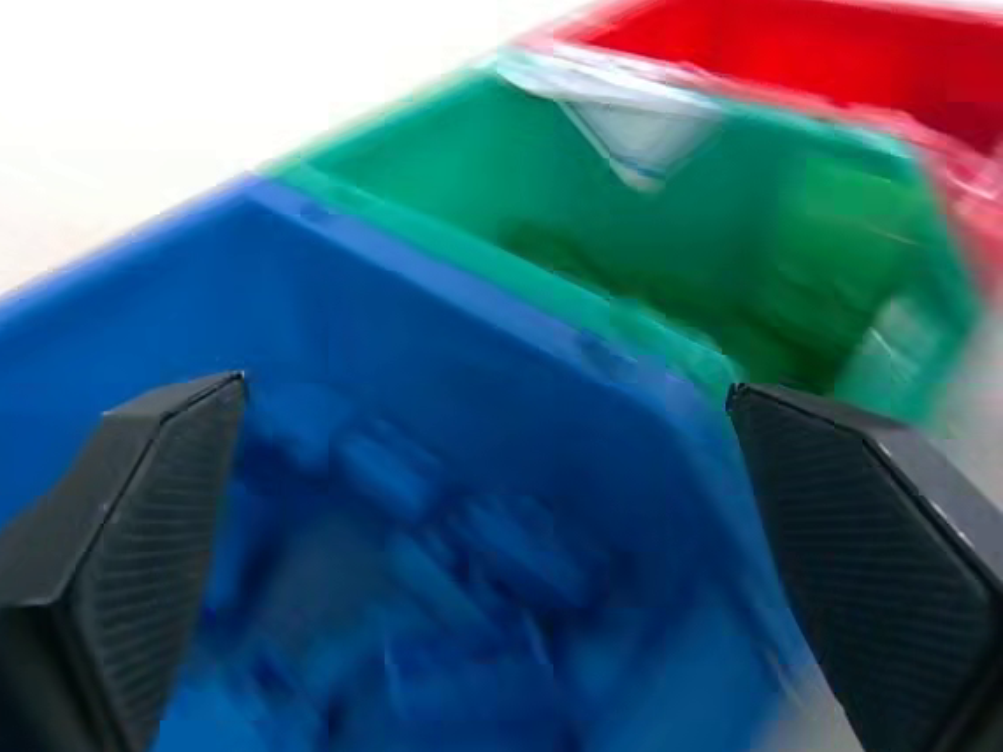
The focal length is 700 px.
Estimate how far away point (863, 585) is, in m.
0.070
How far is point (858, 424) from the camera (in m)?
0.074
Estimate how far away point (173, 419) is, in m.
0.076
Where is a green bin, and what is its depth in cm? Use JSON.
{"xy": [782, 257], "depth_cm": 22.0}
